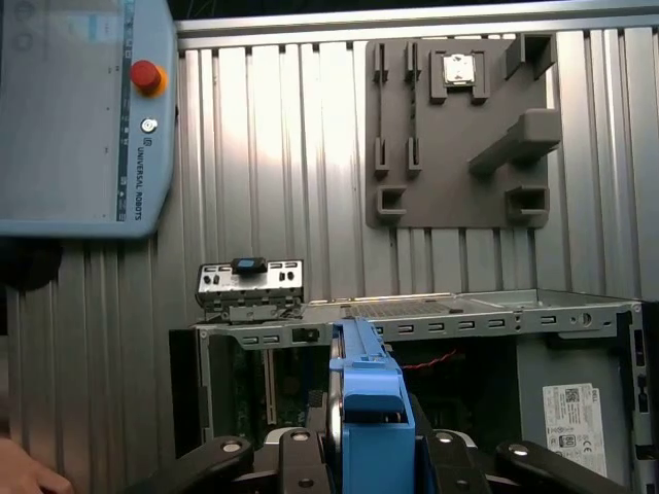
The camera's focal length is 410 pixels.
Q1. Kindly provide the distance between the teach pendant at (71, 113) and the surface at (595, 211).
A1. Around 60.5 centimeters.

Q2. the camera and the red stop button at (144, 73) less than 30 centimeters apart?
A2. no

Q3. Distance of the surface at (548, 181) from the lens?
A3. Close to 46.8 centimeters.

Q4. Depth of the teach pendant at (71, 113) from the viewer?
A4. It's roughly 45.0 centimeters from the lens.

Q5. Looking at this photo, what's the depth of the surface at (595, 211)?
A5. Approximately 46.6 centimeters.

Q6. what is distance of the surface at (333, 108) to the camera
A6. 47.5 centimeters or so.

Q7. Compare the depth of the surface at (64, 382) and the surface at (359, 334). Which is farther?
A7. The surface at (64, 382) lies farther out.

